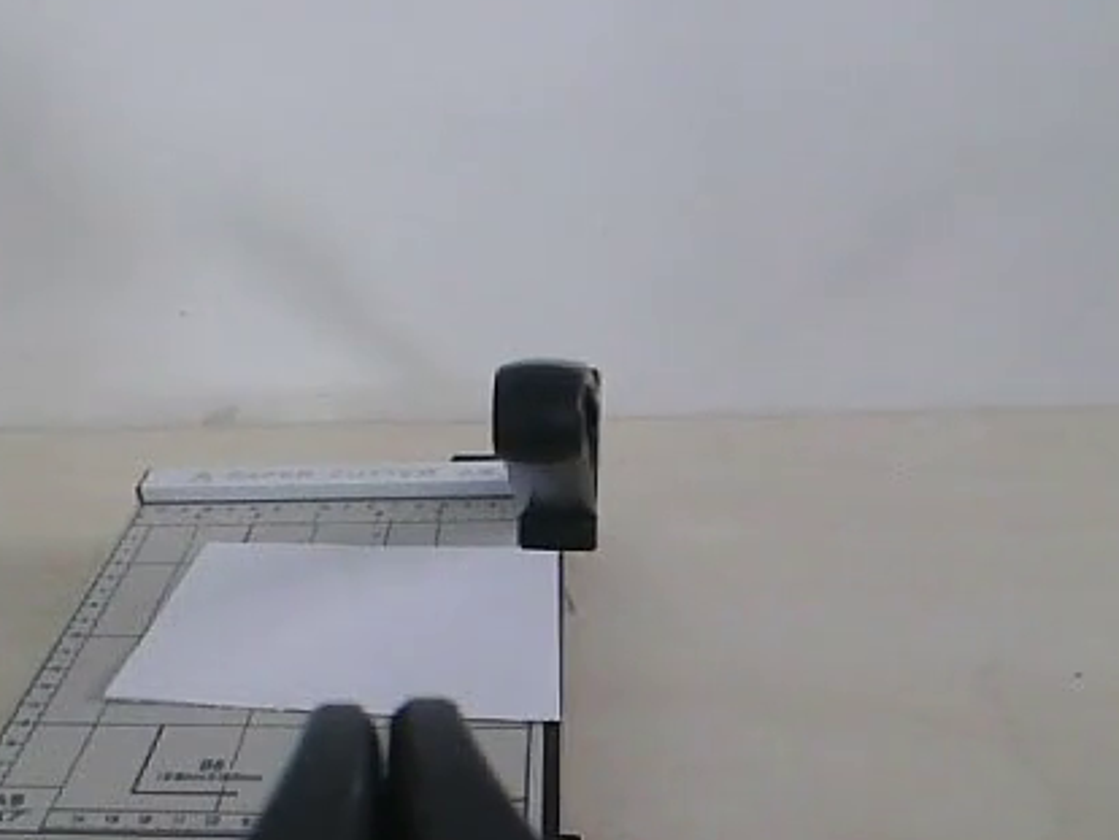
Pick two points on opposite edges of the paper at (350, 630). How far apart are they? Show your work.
Actual size ≈ 14.4 cm
Edge pixels: (150, 628), (558, 634)
Size in the image = sqrt((558 - 150)^2 + (634 - 628)^2) = 408 px
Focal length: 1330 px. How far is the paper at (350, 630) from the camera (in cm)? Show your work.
Distance from the camera = focal length * actual size / size in the image = 1330 * 14.4 / 408 = 46.9 cm
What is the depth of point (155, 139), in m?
0.66
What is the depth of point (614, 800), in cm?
42.9
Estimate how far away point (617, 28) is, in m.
0.61
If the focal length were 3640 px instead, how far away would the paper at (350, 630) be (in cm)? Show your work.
Distance from the camera = focal length * actual size / size in the image = 3640 * 14.4 / 408 = 128.5 cm
